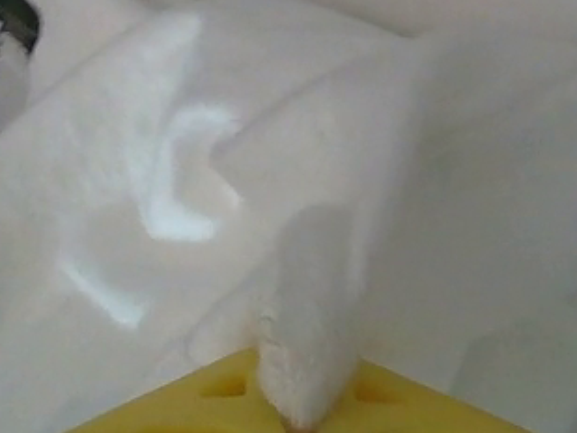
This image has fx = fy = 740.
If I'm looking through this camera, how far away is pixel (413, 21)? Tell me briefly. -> 169 mm or so.
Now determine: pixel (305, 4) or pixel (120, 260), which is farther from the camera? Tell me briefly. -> Pixel (120, 260) is the farther one.
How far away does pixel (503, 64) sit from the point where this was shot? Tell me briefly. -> The camera is 145 mm from pixel (503, 64).
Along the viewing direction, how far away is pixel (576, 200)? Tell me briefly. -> Roughly 139 mm from the viewpoint.
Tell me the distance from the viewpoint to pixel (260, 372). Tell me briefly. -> 84 mm from the camera.
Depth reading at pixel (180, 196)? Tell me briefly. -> The depth is 192 mm.
